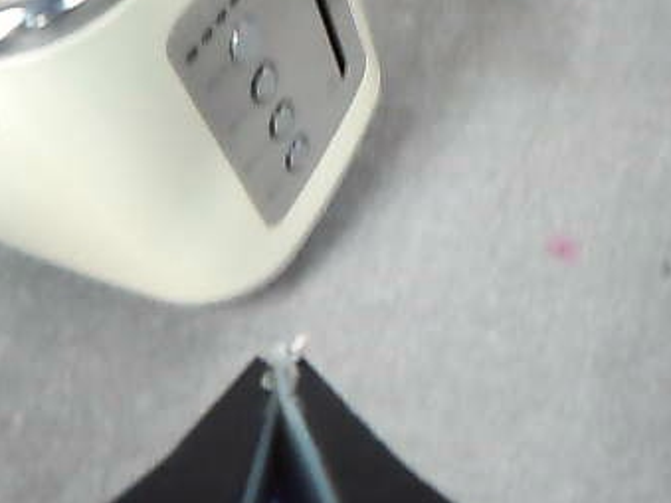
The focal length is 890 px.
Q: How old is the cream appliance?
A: I can't tell its age from the photo.
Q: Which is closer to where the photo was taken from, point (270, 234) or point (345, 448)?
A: point (345, 448)
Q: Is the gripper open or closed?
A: It looks closed.
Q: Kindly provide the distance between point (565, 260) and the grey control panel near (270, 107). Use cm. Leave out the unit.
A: 13.3
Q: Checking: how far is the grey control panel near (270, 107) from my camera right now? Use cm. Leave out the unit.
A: 29.8
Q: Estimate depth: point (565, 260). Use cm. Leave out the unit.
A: 35.0
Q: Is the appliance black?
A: No, it's cream-coloured.
